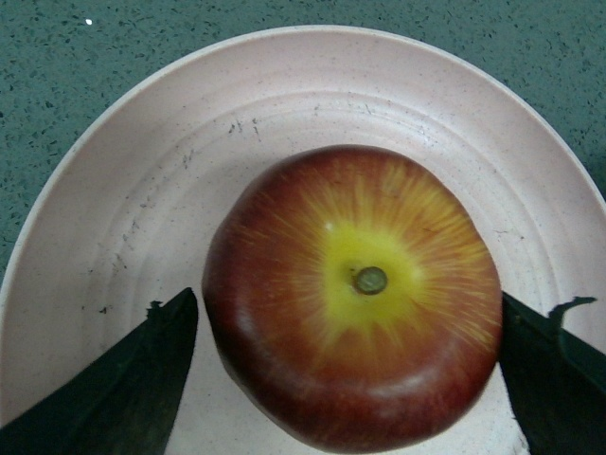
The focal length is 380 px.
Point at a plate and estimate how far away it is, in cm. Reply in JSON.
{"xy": [123, 222], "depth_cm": 13.5}
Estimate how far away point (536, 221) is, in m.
0.161
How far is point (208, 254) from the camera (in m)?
0.095
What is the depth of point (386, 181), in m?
0.086
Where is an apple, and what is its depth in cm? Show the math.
Pixel: (352, 286)
Opposite edges: (275, 164), (428, 437)
Span in pixels = √((428 − 275)² + (437 − 164)²) = 313 px
Real span ≈ 6.9 cm
Depth = focal length × real span ÷ span in pixels = 380 × 6.9 ÷ 313 = 8.4 cm
